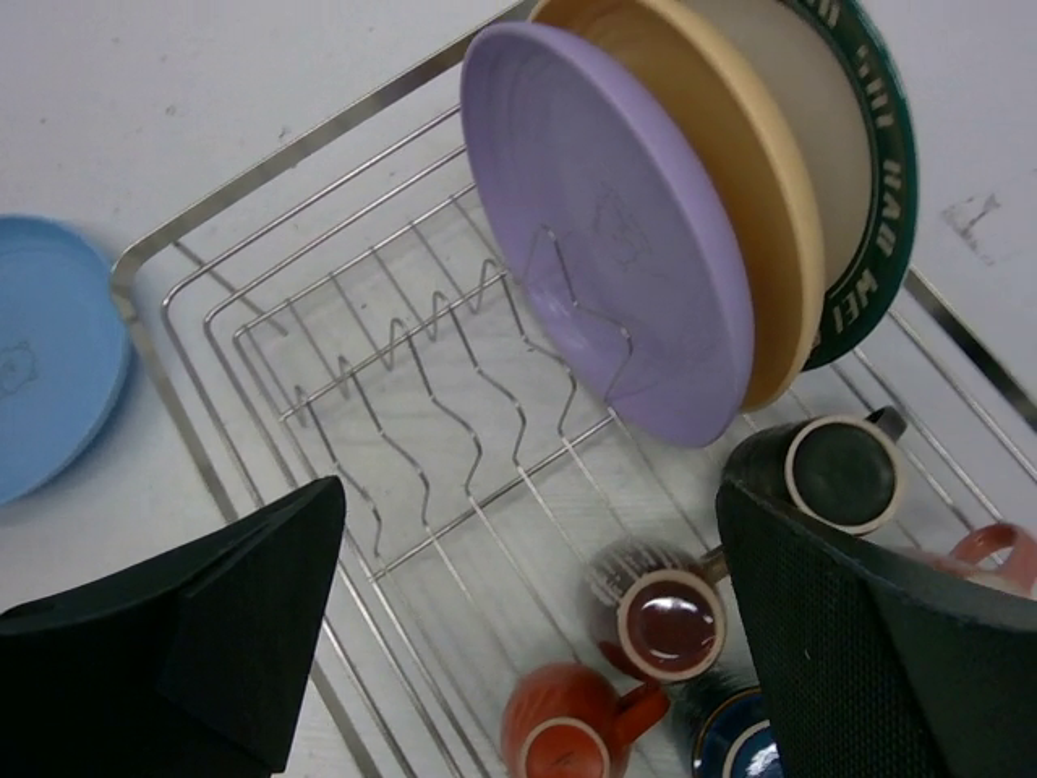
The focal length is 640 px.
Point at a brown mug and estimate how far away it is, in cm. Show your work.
Location: (665, 623)
Edges: (655, 543), (655, 681)
Apparent span = 681 - 543 = 138 px
Real span ≈ 5.8 cm
Depth = focal length * real span / apparent span = 640 * 5.8 / 138 = 26.9 cm
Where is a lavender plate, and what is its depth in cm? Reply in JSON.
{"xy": [616, 243], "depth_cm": 27.1}
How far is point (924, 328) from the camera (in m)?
0.375
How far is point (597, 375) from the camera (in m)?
0.347
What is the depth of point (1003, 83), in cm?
40.7
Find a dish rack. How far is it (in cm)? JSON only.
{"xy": [326, 310], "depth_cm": 40.7}
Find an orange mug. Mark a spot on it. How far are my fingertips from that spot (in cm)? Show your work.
Where the fingertips would meet: at (525, 475), depth ≈ 14.9 cm
Orange mug: at (567, 738), depth ≈ 26.7 cm
Forward = object depth - fingertip depth = 26.7 - 14.9 = 11.8 cm
Right of the fingertips ≈ 1.7 cm
Down from the fingertips ≈ 12.5 cm
Distance = sqrt(forward^2 + right^2 + down^2) = sqrt(11.8^2 + 1.7^2 + 12.5^2) = 17.3 cm
